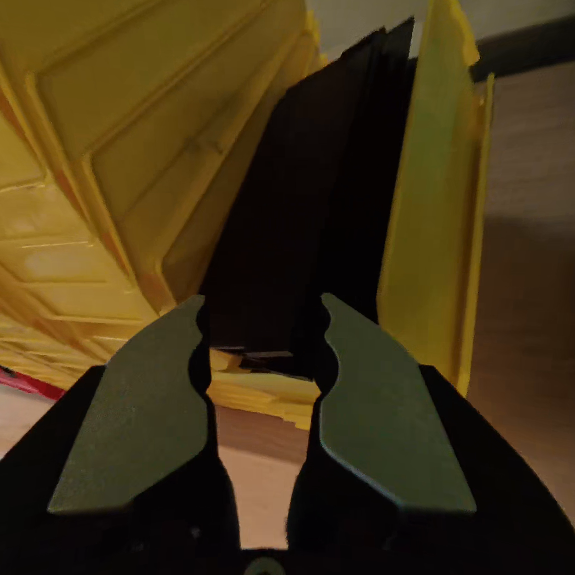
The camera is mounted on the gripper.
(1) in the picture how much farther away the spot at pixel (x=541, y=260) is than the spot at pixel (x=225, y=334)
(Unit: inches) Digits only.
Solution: 8.3
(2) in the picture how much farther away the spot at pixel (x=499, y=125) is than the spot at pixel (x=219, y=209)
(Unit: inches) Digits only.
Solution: 10.8
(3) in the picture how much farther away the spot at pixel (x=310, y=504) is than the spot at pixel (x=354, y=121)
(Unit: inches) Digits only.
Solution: 1.1
